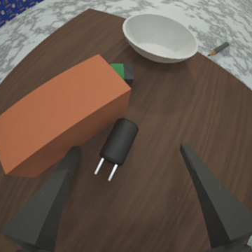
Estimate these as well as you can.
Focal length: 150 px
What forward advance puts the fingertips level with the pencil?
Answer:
14.4 centimetres
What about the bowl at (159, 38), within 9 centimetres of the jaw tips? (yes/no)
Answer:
No
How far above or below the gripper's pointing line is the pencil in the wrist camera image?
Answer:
9.6 centimetres up
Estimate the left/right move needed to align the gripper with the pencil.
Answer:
15.7 centimetres right
